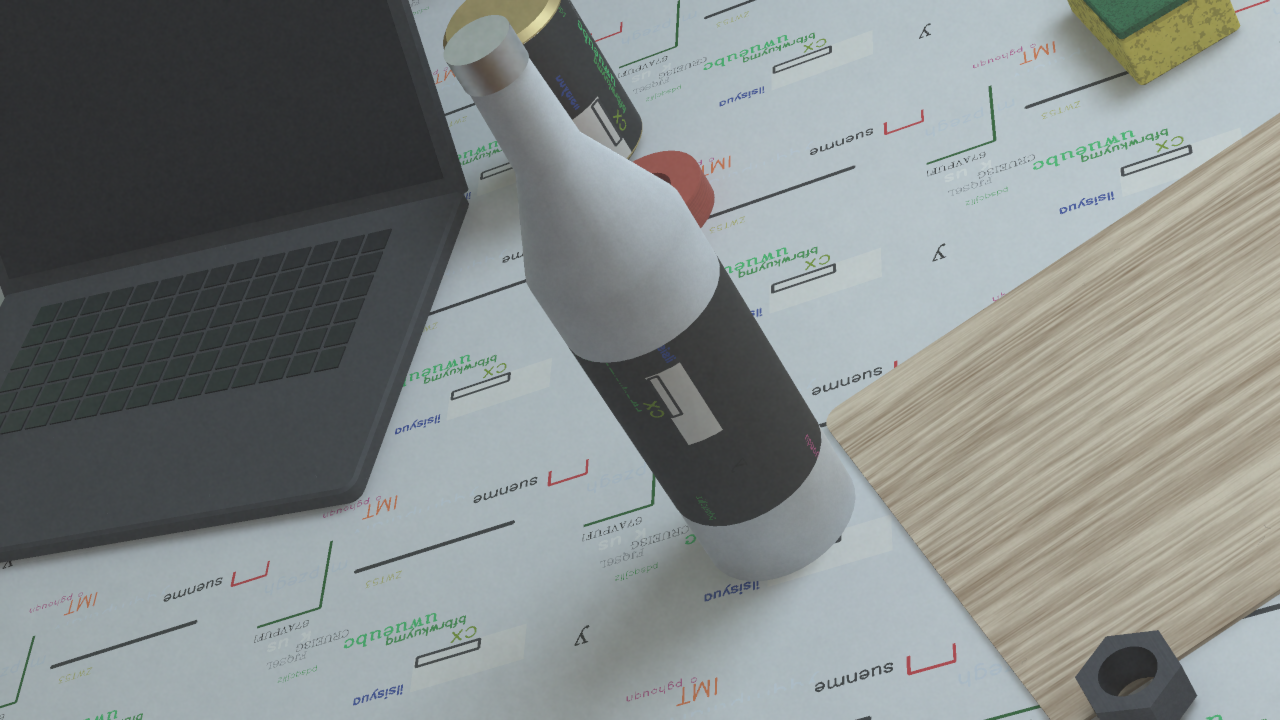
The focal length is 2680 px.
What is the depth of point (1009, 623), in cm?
114.4
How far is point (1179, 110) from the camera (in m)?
1.333
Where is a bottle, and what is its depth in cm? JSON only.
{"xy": [659, 327], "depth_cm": 113.3}
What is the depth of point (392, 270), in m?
1.531
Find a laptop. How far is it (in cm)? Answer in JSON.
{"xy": [209, 258], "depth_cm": 163.1}
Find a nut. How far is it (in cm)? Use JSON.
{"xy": [1130, 666], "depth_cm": 108.6}
